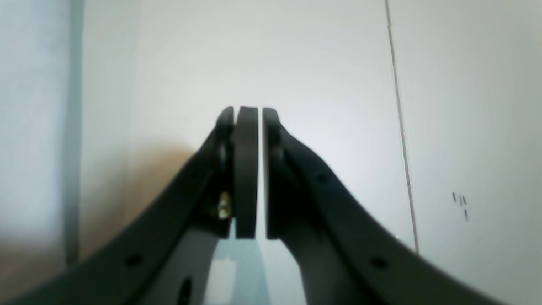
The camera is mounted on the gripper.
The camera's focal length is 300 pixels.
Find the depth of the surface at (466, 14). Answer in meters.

0.237m

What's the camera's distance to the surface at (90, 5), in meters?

0.160m

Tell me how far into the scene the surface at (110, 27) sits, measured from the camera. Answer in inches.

6.3in

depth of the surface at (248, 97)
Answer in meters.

0.177m

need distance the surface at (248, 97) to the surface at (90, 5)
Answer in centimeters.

9.9cm

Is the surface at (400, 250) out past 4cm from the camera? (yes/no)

Yes

